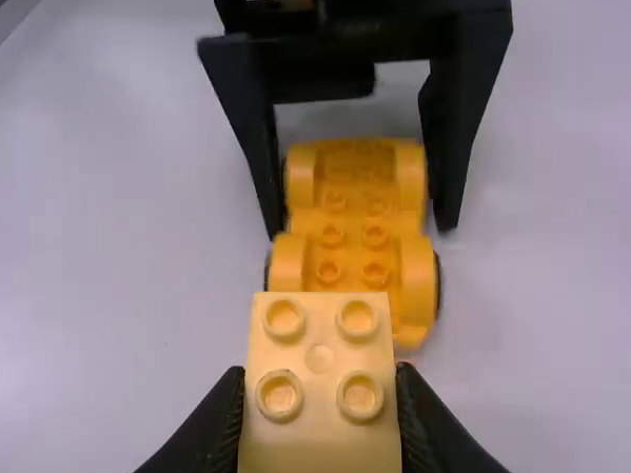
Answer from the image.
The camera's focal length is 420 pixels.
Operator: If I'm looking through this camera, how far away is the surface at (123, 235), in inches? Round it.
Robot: 8 inches or so.
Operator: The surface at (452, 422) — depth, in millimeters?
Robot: Close to 66 millimeters.
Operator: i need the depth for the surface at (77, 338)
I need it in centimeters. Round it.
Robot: 17 centimeters from the camera.
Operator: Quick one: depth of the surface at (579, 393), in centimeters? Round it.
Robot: It's roughly 14 centimeters from the lens.
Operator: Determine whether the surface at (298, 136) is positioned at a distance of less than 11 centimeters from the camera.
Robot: No
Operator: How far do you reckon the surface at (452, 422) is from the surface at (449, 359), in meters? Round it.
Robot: Close to 0.09 meters.
